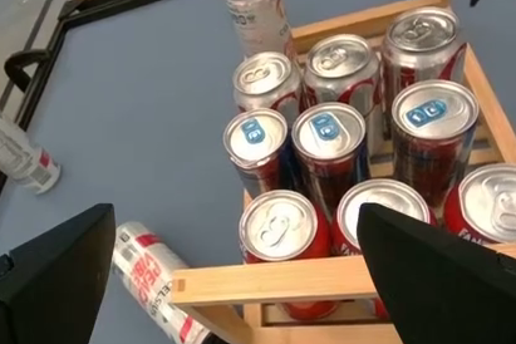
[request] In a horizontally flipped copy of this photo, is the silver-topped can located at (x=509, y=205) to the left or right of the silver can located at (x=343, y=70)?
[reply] left
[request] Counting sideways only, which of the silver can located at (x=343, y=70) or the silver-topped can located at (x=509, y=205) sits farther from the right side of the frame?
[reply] the silver can
